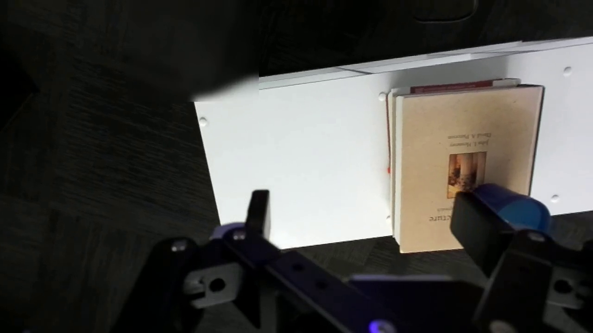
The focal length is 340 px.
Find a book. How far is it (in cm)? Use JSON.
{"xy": [428, 124], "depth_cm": 47.2}
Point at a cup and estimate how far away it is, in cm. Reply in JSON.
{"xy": [523, 211], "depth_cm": 43.9}
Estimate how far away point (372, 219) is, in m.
0.619
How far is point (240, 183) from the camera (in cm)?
59.7
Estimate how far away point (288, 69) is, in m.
1.133
